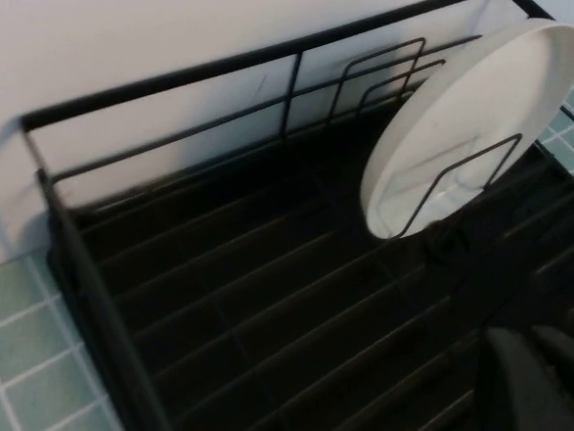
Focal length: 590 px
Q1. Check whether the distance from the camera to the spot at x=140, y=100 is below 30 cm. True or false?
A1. false

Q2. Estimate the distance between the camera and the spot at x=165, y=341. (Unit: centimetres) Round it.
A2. 42 cm

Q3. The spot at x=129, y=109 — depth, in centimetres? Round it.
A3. 42 cm

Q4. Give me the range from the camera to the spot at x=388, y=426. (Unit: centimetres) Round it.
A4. 40 cm

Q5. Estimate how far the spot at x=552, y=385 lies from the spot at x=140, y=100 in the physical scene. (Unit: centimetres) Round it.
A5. 38 cm

